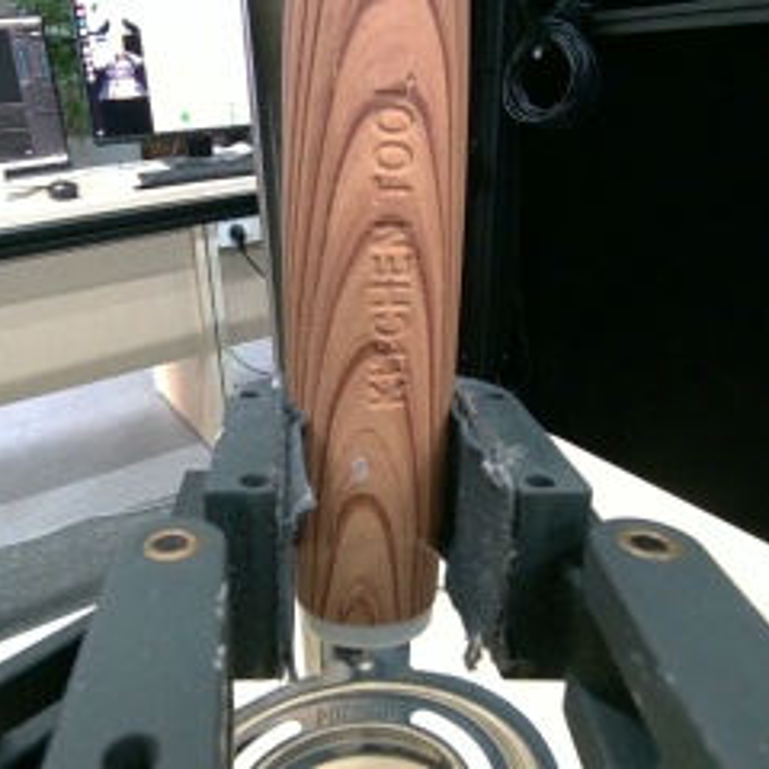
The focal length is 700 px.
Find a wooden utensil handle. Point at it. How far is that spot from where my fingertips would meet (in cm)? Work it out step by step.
Where the fingertips would meet: pixel (370, 431), depth ~ 11.4 cm
Wooden utensil handle: pixel (370, 305), depth ~ 9.3 cm
Ahead = object depth - fingertip depth = 9.3 - 11.4 = -2.1 cm
Right of the fingertips ~ -0.2 cm
Down from the fingertips ~ -1.8 cm
Straight-line distance = sqrt(ahead**2 + right**2 + down**2) = sqrt((-2.1)**2 + (-0.2)**2 + (-1.8)**2) = 2.8 cm
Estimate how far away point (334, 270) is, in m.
0.092
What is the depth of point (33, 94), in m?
2.217
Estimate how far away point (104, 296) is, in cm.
195.2
